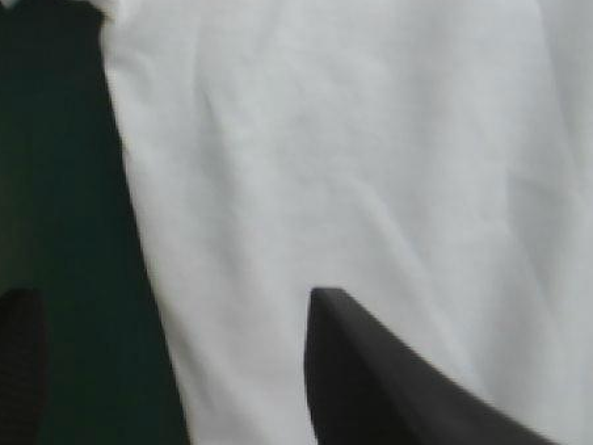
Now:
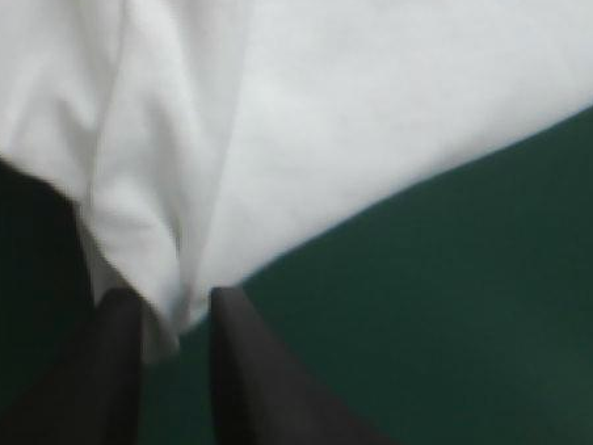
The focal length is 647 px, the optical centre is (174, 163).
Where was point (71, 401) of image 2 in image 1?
on the gripper
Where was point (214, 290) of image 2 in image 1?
on the gripper
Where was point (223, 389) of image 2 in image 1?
on the gripper
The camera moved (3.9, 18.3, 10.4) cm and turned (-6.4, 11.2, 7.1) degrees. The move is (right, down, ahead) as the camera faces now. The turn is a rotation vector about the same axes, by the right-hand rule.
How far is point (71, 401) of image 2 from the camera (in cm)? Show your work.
Match in image 1: it moves with the camera, so can't triangulate
Depth ≈ 8.0 cm
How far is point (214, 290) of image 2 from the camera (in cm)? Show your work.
Match in image 1: it moves with the camera, so can't triangulate
Depth ≈ 11.4 cm
